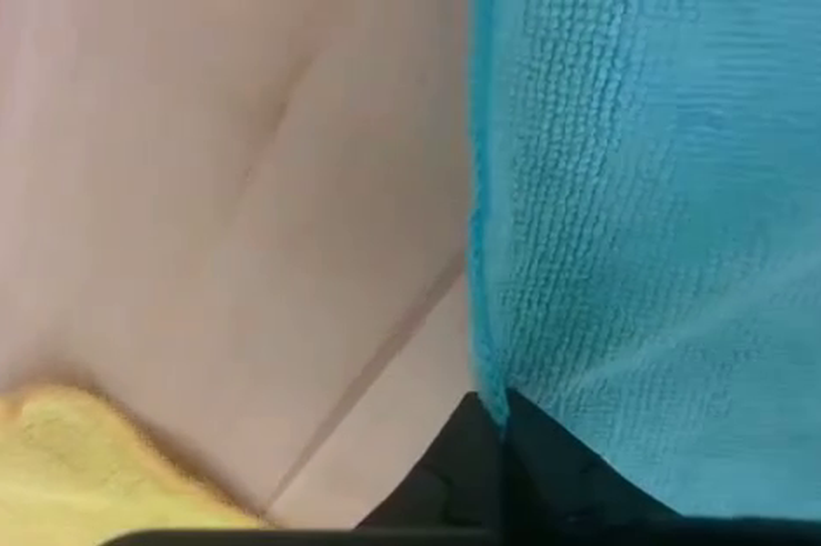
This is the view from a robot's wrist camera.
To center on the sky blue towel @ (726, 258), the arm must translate right.
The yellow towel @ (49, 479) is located 0.12 meters from the end effector's fingertips.
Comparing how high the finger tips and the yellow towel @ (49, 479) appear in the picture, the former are higher.
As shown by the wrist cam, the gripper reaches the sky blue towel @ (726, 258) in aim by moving up.
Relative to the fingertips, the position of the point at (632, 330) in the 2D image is higher.
